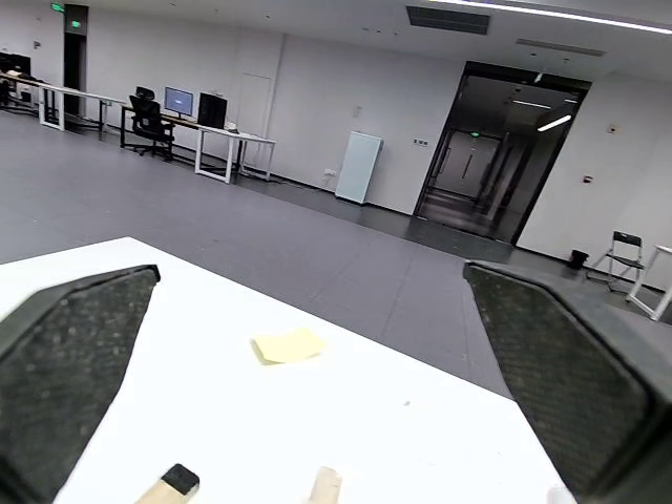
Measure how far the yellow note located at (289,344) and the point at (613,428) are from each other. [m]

approx. 0.390 metres

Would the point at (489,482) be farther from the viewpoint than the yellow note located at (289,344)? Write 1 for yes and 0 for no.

0

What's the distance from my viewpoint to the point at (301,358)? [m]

approx. 0.400 metres

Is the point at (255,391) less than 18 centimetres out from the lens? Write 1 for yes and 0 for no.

0

